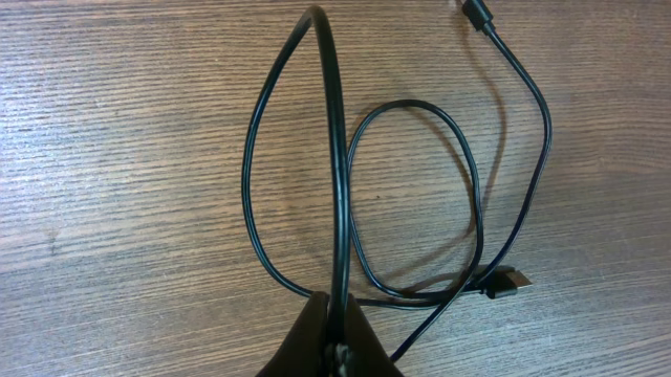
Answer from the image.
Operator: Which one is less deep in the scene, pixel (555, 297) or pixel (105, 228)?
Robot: Pixel (105, 228).
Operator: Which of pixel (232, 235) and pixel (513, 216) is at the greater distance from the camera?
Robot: Pixel (513, 216) is further.
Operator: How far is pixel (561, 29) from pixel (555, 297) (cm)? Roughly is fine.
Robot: Straight line: 17cm.
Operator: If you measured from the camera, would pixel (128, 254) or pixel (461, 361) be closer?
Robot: That would be pixel (128, 254).
